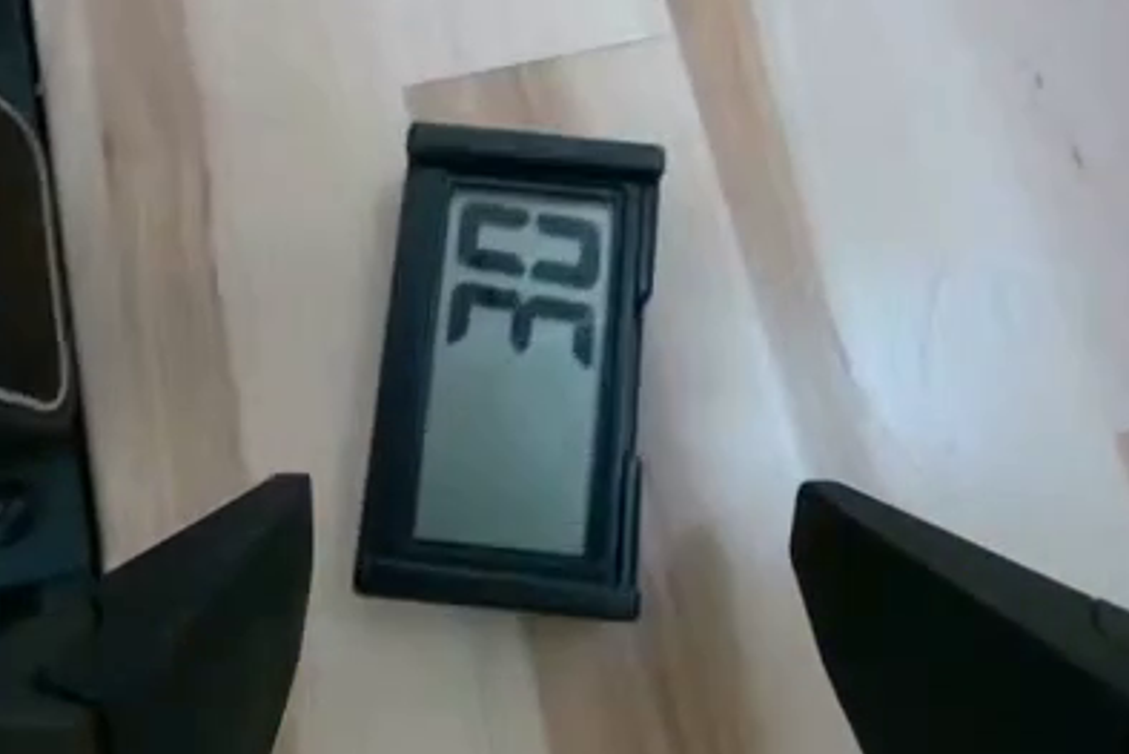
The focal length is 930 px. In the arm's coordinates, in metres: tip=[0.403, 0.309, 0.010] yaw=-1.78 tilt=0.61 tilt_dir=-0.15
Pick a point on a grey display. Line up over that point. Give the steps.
Grey display: pixel (522, 279)
Spot straight below the gripper: (555, 521)
Offset right in the picture ≈ -0.004 m
Offset up in the picture ≈ 0.033 m
Picture right, in the arm's axes = (cos(yaw), sin(yaw)) = (cos(-1.78), sin(-1.78)) = (-0.208, -0.978)
Picture up, in the arm's axes = (-sin(yaw), cos(yaw)) = (0.978, -0.208)
Move = offset right × picture right + offset up × picture up = -0.004 × (-0.208, -0.978) + 0.033 × (0.978, -0.208) = (0.033, -0.003) m
Goal = tip + move = (0.403, 0.309) + (0.033, -0.003) = (0.436, 0.306) m
Length of the move = √(0.033² + (-0.003)²) = 0.033 m
Lined up to begin with (within 0.02 m)? 0.033 ≥ 0.02, so no
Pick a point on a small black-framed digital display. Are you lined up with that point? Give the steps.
Small black-framed digital display: pixel (505, 471)
Spot straight below the gripper: (555, 521)
Offset right in the picture ≈ -0.007 m
Offset up in the picture ≈ 0.007 m
Picture right, in the arm's axes = (cos(yaw), sin(yaw)) = (cos(-1.78), sin(-1.78)) = (-0.208, -0.978)
Picture up, in the arm's axes = (-sin(yaw), cos(yaw)) = (0.978, -0.208)
Move = offset right × picture right + offset up × picture up = -0.007 × (-0.208, -0.978) + 0.007 × (0.978, -0.208) = (0.008, 0.005) m
Goal = tip + move = (0.403, 0.309) + (0.008, 0.005) = (0.411, 0.314) m
Length of the move = √(0.008² + 0.005²) = 0.009 m
Lined up (within 0.02 m)? 0.009 < 0.02, so yes
